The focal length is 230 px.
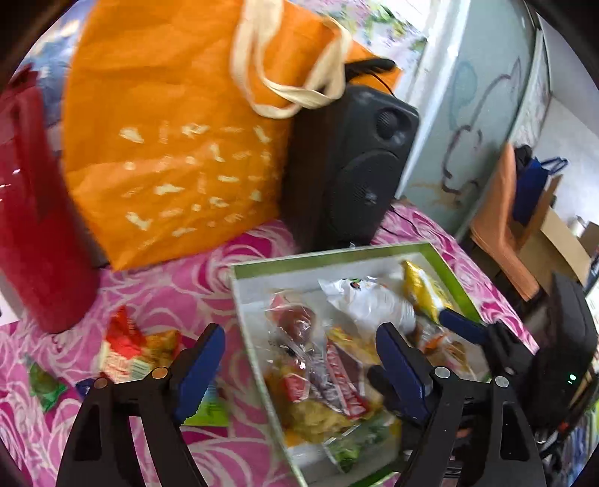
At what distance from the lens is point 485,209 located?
74.3 centimetres

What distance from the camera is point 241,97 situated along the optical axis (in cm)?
18.1

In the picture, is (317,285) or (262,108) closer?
(262,108)

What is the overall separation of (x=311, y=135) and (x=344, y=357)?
228 mm

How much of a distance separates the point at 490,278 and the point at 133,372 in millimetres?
1525

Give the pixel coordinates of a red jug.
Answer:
(33,224)

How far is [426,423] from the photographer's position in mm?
54

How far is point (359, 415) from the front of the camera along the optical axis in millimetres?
140

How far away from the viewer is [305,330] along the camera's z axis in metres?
0.184

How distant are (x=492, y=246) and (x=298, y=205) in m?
0.895

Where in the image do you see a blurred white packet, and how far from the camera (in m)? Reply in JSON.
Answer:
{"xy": [367, 304], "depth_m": 0.215}

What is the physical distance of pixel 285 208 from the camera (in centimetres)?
33.3

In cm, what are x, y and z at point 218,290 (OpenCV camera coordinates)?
(-9.4, 3.2, 25.1)

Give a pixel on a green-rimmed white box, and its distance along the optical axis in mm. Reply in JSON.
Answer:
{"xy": [325, 259], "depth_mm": 238}

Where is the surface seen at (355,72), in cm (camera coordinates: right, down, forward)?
(6.7, -23.3, 20.5)

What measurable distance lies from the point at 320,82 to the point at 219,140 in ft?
0.414

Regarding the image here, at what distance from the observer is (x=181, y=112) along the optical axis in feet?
0.516

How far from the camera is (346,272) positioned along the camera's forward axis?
0.275m

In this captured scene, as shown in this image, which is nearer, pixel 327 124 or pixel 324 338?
pixel 324 338

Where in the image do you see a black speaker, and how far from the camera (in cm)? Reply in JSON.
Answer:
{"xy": [352, 168], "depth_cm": 21.6}

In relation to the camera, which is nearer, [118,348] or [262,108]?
[118,348]

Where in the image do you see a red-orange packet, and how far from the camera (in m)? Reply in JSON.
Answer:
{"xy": [127, 348], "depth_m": 0.141}

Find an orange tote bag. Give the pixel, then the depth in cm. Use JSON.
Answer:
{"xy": [168, 131], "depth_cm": 16.2}
